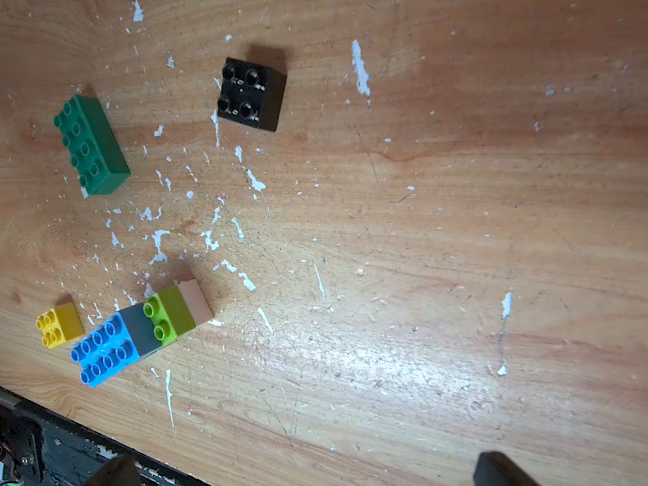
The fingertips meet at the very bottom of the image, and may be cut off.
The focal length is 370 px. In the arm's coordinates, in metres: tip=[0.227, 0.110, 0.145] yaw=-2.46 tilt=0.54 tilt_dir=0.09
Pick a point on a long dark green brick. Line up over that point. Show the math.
Long dark green brick: at (91, 144)
Going straight down, the gripper lands at: (412, 319)
Error right in the image ≈ -0.238 m
Error up in the image ≈ 0.100 m
Image right, in the arm's axes = (cos(yaw), sin(yaw)) = (cos(-2.46), sin(-2.46)) = (-0.777, -0.630)
Image up, in the arm's axes = (-sin(yaw), cos(yaw)) = (0.630, -0.777)
Move = error right * image right + error up * image up = -0.238 * (-0.777, -0.630) + 0.100 * (0.630, -0.777) = (0.248, 0.072) m
New position = tip + move = (0.227, 0.110) + (0.248, 0.072) = (0.475, 0.182) m
Distance to move = sqrt(0.248^2 + 0.072^2) = 0.258 m
Lined up before the move (within 0.02 m)? 0.258 >= 0.02, so no
